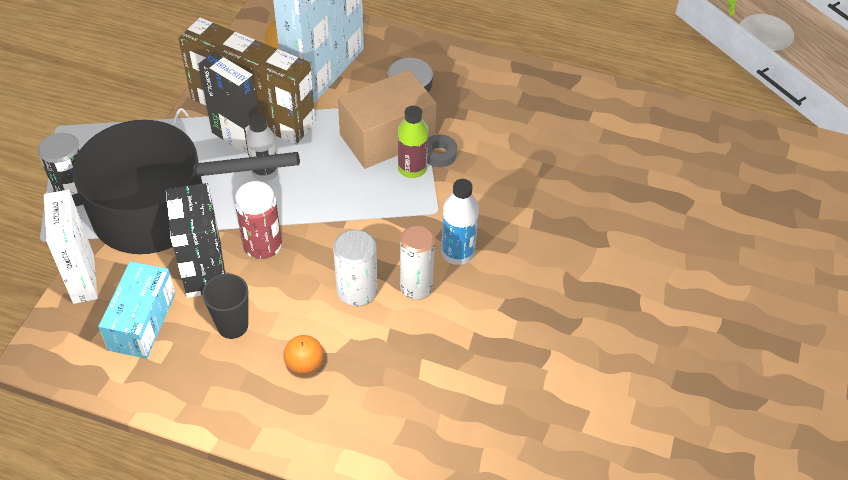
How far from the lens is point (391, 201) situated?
72.35 inches

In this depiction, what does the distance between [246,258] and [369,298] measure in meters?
0.225

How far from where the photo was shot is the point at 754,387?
1629mm

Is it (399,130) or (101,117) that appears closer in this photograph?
(399,130)

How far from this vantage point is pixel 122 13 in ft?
10.484

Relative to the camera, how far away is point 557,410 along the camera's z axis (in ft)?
5.242

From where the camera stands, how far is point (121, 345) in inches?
63.81

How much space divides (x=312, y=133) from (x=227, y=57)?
20.8cm

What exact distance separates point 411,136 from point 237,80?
30.4cm

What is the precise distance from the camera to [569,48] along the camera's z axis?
10.308ft

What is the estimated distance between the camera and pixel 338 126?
1.944 metres

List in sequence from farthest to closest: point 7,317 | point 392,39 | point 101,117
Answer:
point 101,117 > point 7,317 > point 392,39

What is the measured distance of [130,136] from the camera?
5.926 ft

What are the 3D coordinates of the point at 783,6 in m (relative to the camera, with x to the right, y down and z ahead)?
(1.096, -0.712, 3.239)

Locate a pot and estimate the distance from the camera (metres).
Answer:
(142, 180), 1.850 metres

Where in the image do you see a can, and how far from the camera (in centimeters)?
(60, 162), 172.2 centimeters

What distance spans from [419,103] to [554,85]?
315 mm

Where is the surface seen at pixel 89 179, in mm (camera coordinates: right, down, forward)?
(-562, -102, 1787)

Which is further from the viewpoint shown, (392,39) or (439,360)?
(392,39)
